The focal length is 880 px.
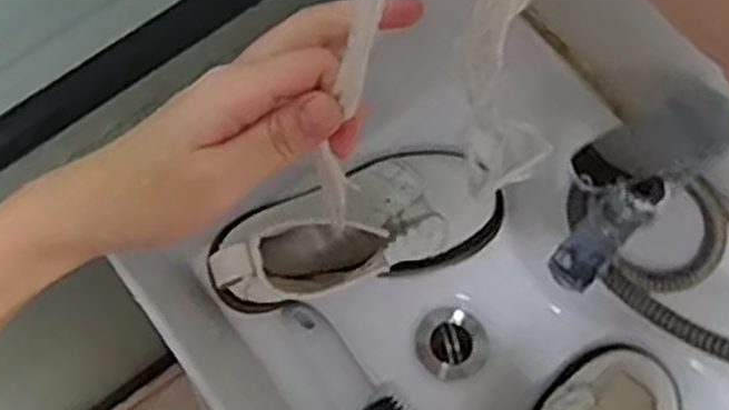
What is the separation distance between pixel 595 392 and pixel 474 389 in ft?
0.34

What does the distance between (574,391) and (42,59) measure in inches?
16.93

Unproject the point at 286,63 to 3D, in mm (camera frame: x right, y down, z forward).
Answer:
(-29, -51, 317)

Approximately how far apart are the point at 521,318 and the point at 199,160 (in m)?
0.49

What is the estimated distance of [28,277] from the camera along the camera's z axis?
0.32 metres

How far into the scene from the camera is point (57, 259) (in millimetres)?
322

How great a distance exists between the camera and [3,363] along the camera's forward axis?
93.4 cm

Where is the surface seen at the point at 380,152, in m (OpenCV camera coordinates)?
(0.011, -0.045, 0.748)

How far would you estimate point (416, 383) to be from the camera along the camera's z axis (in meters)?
0.71

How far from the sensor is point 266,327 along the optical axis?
2.356ft

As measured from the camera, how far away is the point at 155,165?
0.31 m

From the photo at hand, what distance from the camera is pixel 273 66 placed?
0.32 meters

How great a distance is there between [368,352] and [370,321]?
26 mm

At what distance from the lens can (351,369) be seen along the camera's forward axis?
0.71 metres

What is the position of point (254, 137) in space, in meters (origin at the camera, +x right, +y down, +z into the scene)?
(-0.040, -0.025, 0.317)

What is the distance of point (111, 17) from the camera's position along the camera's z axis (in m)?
0.52
